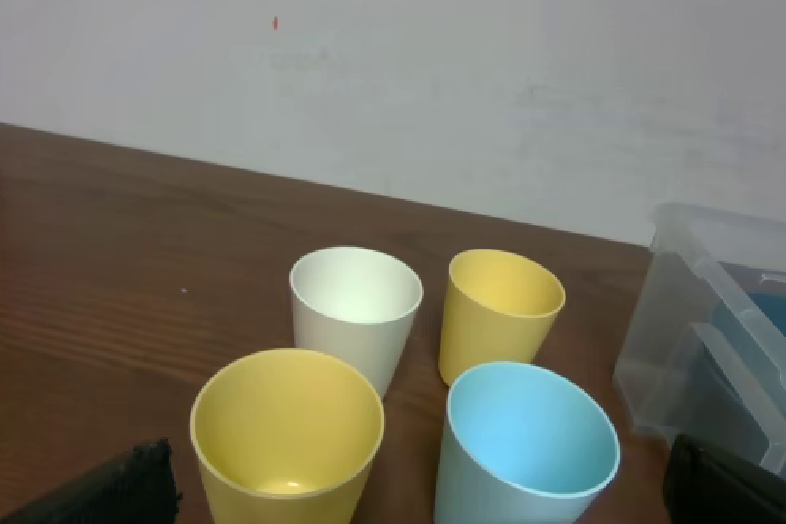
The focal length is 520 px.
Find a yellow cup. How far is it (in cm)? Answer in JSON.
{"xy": [506, 293], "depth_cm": 35.8}
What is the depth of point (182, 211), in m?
0.501
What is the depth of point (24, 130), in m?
0.598
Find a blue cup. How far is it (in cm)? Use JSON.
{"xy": [530, 447], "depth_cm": 27.1}
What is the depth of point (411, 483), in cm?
28.8
